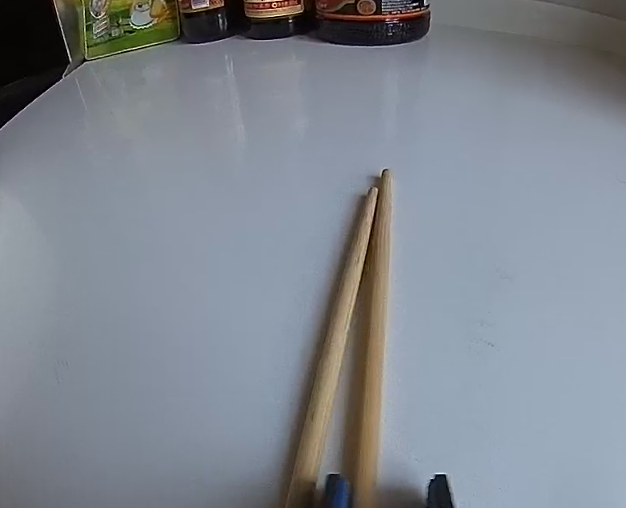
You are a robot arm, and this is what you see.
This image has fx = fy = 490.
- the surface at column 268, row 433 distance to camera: 14 cm.
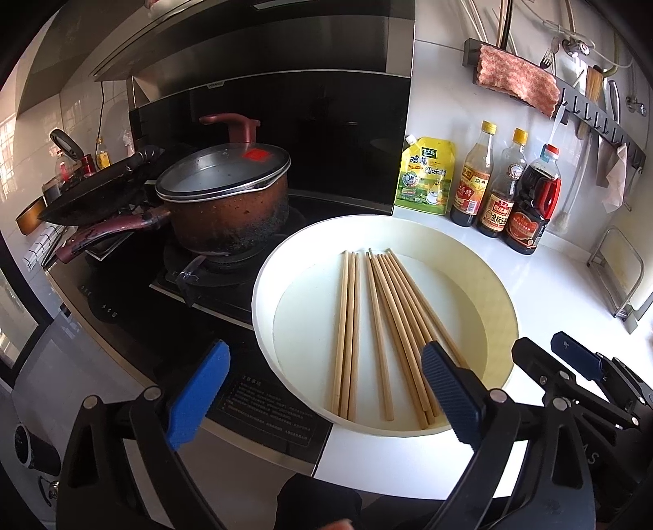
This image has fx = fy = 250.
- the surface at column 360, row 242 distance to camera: 37 cm.
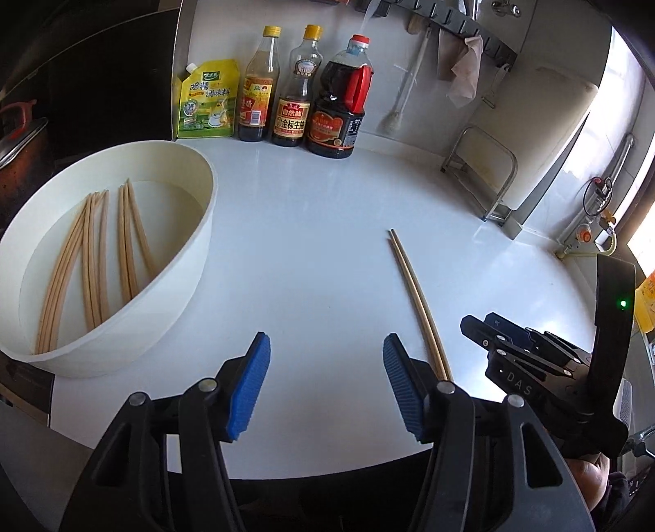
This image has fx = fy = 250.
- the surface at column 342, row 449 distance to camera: 16 cm.
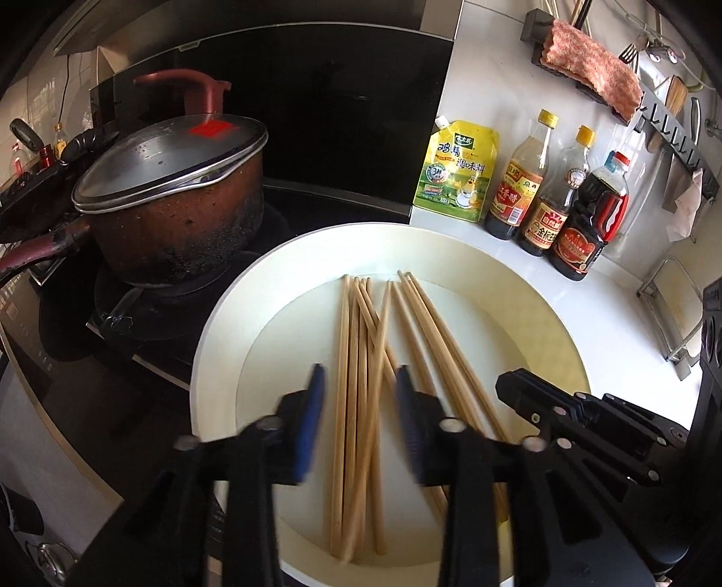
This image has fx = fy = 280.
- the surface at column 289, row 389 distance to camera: 19 cm.
